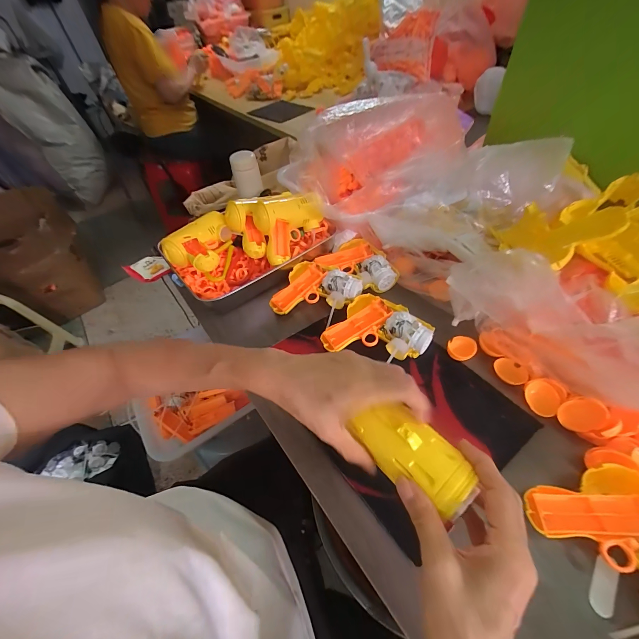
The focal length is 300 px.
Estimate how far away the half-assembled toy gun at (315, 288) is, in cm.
51.2
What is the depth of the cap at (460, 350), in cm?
43.3
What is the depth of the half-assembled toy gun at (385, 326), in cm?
44.5
